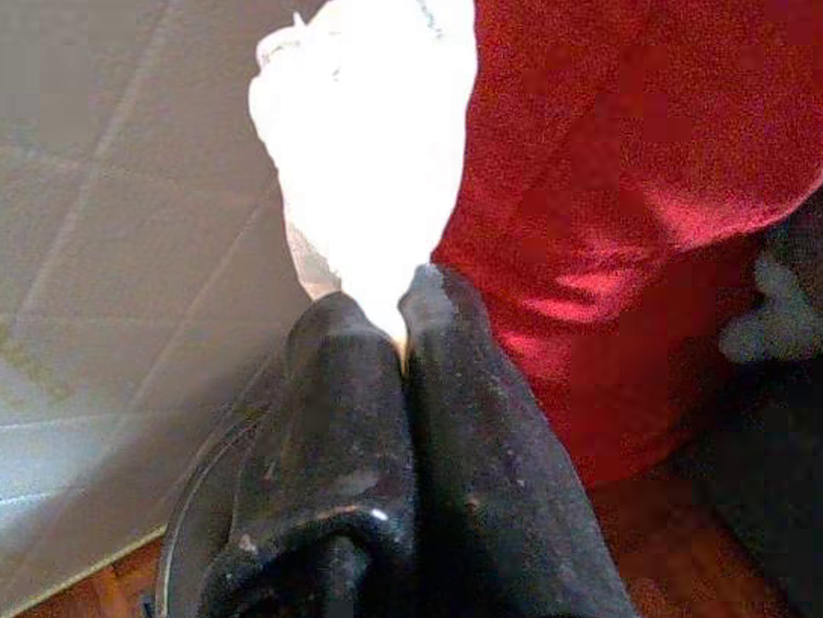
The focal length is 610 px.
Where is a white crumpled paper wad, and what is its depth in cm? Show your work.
Location: (370, 141)
Edge pixels: (265, 149), (462, 175)
Apparent size = √((462 - 265)² + (175 - 149)²) = 199 px
Real size ≈ 3.3 cm
Depth = focal length · real size / apparent size = 610 · 3.3 / 199 = 10.1 cm
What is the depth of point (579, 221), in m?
0.248
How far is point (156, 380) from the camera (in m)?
0.442
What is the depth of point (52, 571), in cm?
63.4
